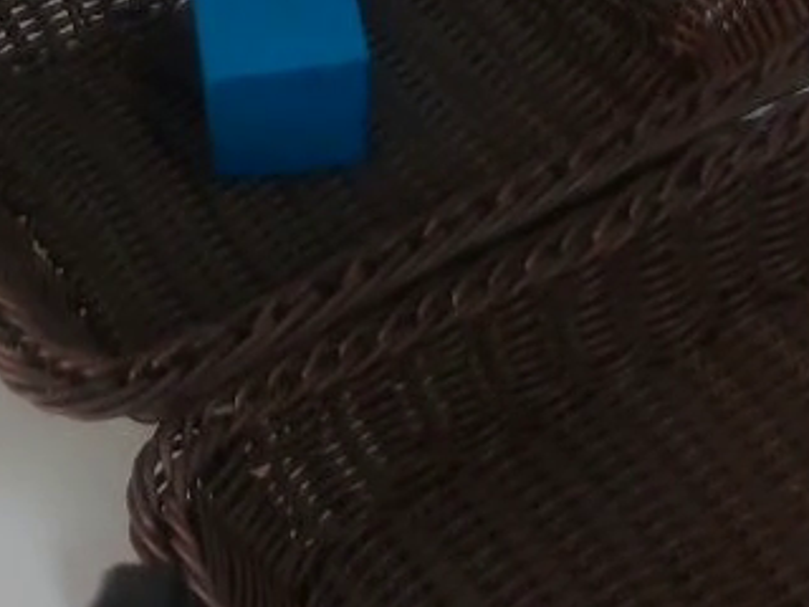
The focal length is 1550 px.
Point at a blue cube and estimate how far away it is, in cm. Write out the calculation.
Position in the image: (284, 51)
Opposite edges: (203, 70), (367, 52)
Span in pixels = sqrt((367 - 203)^2 + (70 - 52)^2) = 165 px
Actual span: about 4.9 cm
Distance = focal length * actual span / span in pixels = 1550 * 4.9 / 165 = 46.0 cm
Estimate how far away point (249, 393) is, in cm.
40.5
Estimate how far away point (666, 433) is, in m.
0.449
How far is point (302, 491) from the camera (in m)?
0.427
